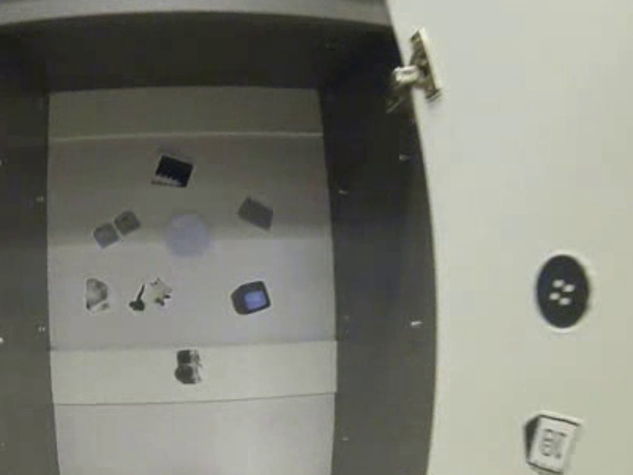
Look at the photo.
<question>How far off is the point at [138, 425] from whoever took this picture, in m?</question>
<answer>The point at [138, 425] sits about 0.555 m away.</answer>
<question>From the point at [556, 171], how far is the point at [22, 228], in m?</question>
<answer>About 0.467 m.</answer>
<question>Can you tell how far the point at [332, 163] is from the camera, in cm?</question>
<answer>Depth: 67.5 cm.</answer>
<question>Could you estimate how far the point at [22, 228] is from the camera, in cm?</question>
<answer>Roughly 45.7 cm from the viewpoint.</answer>
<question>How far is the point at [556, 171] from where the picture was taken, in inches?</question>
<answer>Looks like 10.0 in.</answer>
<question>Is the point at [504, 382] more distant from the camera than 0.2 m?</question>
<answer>Yes.</answer>
